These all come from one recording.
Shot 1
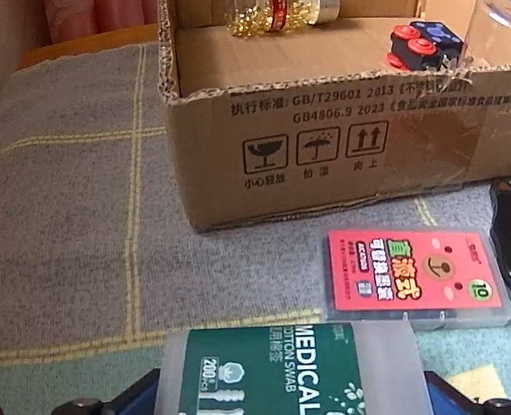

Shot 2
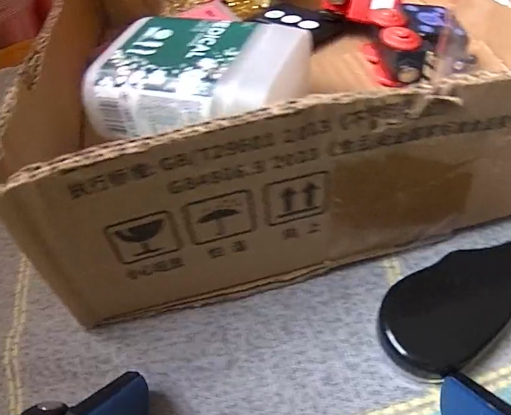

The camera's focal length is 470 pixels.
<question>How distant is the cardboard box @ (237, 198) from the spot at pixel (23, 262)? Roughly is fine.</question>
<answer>about 116 millimetres</answer>
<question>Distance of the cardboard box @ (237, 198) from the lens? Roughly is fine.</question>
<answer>about 135 millimetres</answer>
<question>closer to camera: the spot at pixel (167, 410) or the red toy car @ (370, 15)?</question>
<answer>the spot at pixel (167, 410)</answer>
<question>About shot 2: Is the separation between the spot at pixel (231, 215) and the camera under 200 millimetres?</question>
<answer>yes</answer>
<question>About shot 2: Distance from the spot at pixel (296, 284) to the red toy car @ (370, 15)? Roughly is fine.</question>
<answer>about 149 millimetres</answer>
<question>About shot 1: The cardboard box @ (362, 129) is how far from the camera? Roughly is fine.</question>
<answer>about 206 millimetres</answer>
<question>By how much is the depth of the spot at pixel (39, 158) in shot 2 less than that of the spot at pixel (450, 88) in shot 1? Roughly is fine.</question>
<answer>47 millimetres</answer>
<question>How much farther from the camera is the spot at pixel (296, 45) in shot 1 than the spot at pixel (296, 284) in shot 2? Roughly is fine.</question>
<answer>187 millimetres</answer>
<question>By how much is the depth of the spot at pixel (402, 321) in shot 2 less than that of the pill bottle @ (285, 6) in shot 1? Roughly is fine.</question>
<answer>208 millimetres</answer>
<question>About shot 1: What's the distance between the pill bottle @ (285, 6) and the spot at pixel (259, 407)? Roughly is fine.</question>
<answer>about 325 millimetres</answer>
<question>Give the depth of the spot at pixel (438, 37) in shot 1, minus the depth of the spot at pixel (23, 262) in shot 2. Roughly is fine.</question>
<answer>108 millimetres</answer>
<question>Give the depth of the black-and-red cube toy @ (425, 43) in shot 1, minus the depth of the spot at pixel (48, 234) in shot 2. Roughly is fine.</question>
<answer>162 millimetres</answer>
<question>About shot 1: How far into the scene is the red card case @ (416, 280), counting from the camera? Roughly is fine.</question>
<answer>about 195 millimetres</answer>
